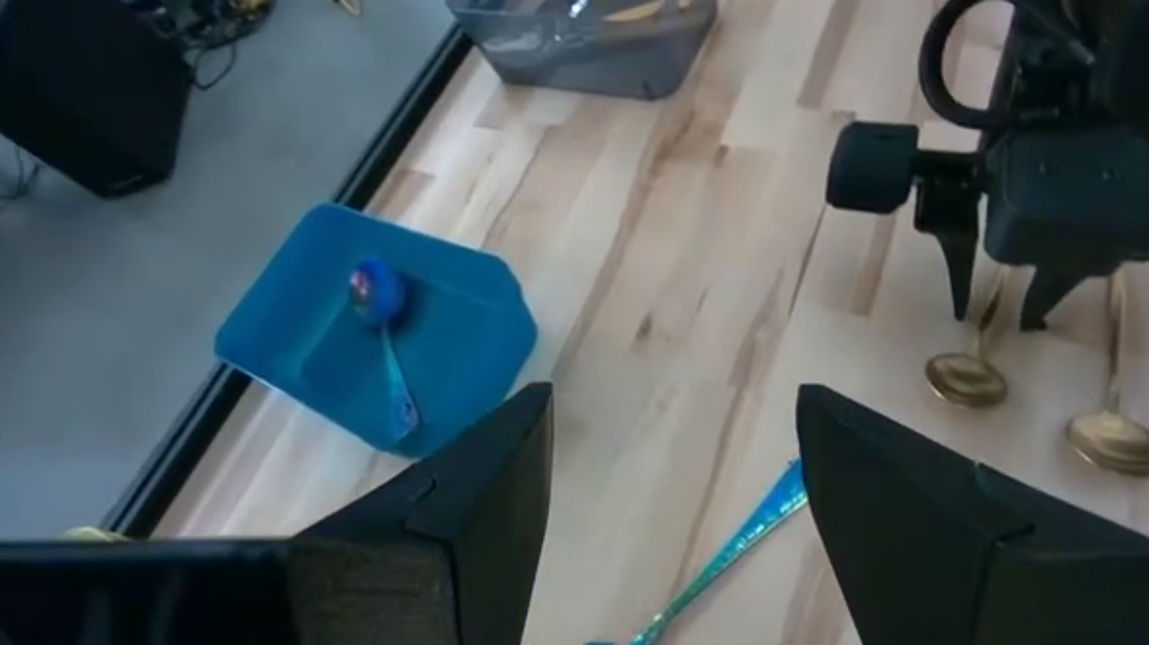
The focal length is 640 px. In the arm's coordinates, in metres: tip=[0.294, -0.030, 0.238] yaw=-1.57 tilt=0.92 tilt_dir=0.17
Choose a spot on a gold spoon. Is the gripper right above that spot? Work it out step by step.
Gold spoon: pixel (1114, 442)
Spot straight below the gripper: (753, 591)
Gap right in the image ≈ 0.171 m
Gap up in the image ≈ 0.054 m
Image right, in the arm's axes = (cos(yaw), sin(yaw)) = (cos(-1.57), sin(-1.57)) = (0.001, -1.000)
Image up, in the arm's axes = (-sin(yaw), cos(yaw)) = (1.000, 0.001)
Move = gap right * image right + gap up * image up = 0.171 * (0.001, -1.000) + 0.054 * (1.000, 0.001) = (0.054, -0.171) m
Goal = tip + move = (0.294, -0.030) + (0.054, -0.171) = (0.348, -0.201) m
Distance to move = sqrt(0.054^2 + (-0.171)^2) = 0.179 m
Lined up (within 0.02 m)? 0.179 >= 0.02, so no
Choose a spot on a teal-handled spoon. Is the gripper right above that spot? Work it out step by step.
Teal-handled spoon: pixel (784, 499)
Spot straight below the gripper: (753, 591)
Gap right in the image ≈ 0.021 m
Gap up in the image ≈ 0.044 m
Image right, in the arm's axes = (cos(yaw), sin(yaw)) = (cos(-1.57), sin(-1.57)) = (0.001, -1.000)
Image up, in the arm's axes = (-sin(yaw), cos(yaw)) = (1.000, 0.001)
Move = gap right * image right + gap up * image up = 0.021 * (0.001, -1.000) + 0.044 * (1.000, 0.001) = (0.044, -0.021) m
Goal = tip + move = (0.294, -0.030) + (0.044, -0.021) = (0.338, -0.051) m
Distance to move = sqrt(0.044^2 + (-0.021)^2) = 0.049 m
Lined up (within 0.02 m)? 0.049 >= 0.02, so no
